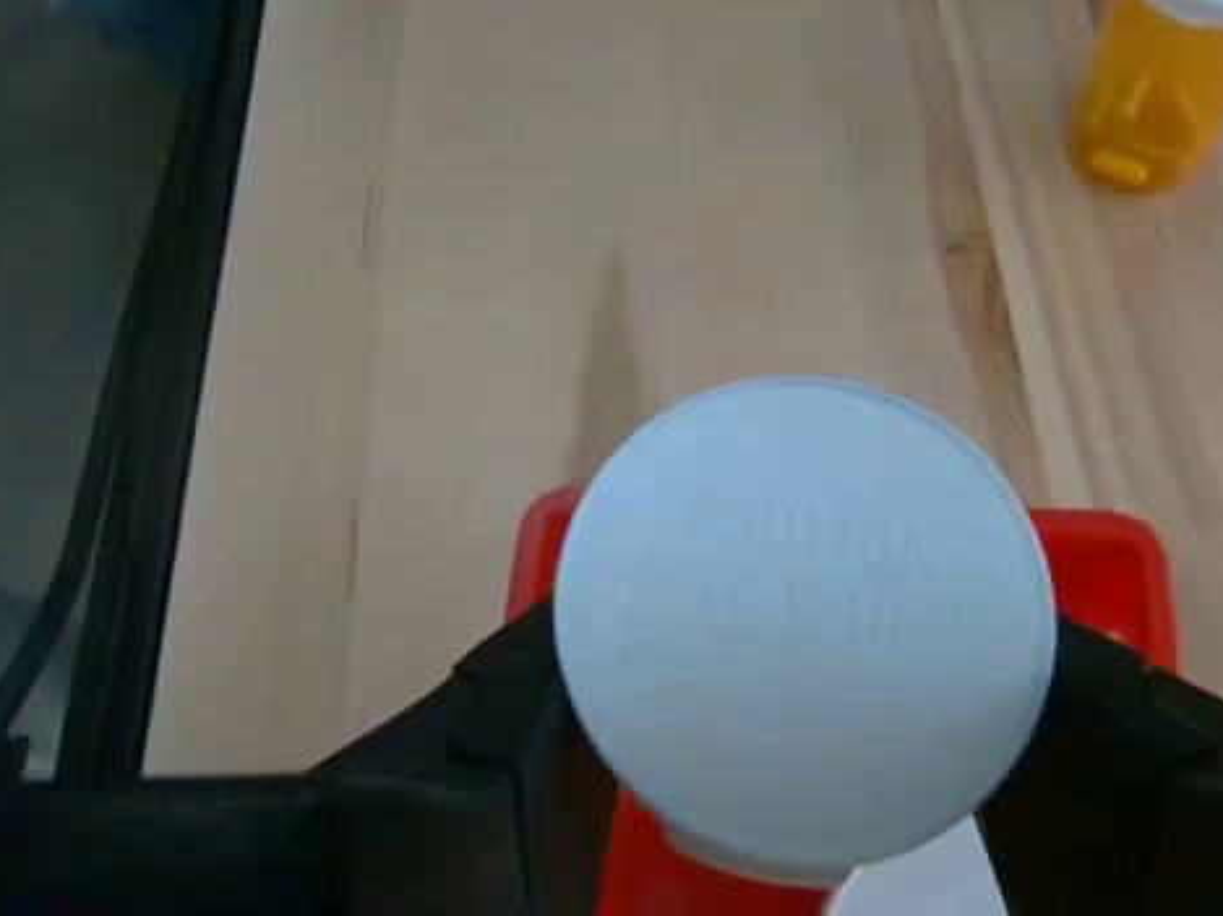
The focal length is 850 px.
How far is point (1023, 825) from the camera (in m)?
0.079
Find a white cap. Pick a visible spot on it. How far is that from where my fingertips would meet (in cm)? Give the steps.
Where the fingertips would meet: at (793, 592), depth ≈ 10.9 cm
White cap: at (809, 611), depth ≈ 7.5 cm
Ahead = object depth - fingertip depth = 7.5 - 10.9 = -3.4 cm
Right of the fingertips ≈ -0.2 cm
Down from the fingertips ≈ -0.4 cm
Distance = √(ahead² + right² + down²) = √((-3.4)² + (-0.2)² + (-0.4)²) = 3.4 cm
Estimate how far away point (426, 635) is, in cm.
20.8
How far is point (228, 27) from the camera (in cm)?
29.1
